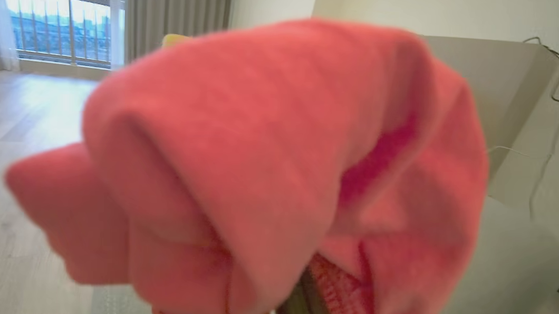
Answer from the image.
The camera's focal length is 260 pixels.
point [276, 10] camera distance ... 8.7ft
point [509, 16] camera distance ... 4.4ft
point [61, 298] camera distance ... 1.9ft
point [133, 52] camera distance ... 10.6ft
